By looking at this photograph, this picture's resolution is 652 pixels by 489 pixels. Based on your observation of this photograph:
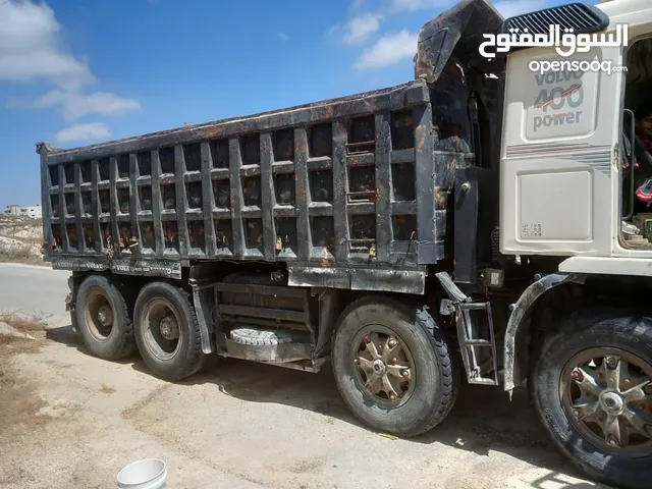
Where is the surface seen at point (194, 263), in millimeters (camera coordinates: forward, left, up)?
(5996, 1449, -207)

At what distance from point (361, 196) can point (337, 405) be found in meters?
2.07

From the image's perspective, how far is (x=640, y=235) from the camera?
3404mm

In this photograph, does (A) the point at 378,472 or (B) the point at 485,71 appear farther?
(B) the point at 485,71

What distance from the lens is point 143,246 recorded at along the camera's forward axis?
645cm

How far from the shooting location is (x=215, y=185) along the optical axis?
18.4 feet

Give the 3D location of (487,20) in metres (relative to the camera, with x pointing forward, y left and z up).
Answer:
(4.18, -1.24, 1.71)

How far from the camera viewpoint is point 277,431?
469 cm

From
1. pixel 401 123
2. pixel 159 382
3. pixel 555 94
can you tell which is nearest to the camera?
pixel 555 94

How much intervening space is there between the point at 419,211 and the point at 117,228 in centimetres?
420

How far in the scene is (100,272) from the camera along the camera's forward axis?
7.20m

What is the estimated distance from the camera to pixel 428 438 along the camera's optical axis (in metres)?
4.41

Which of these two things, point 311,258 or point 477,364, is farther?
point 311,258

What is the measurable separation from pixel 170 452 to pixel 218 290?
6.22 ft

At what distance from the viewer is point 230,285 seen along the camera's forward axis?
5688 mm

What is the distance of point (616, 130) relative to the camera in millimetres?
3305

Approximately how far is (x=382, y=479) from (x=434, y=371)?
878mm

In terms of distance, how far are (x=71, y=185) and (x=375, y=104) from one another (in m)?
4.91

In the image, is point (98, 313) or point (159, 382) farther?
point (98, 313)

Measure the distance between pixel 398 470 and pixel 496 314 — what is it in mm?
1421

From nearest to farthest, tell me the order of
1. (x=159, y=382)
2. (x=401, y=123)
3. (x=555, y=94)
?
(x=555, y=94), (x=401, y=123), (x=159, y=382)

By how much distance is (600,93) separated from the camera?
3.38 meters

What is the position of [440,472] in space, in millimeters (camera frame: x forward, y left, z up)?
(3840, -806, -1601)
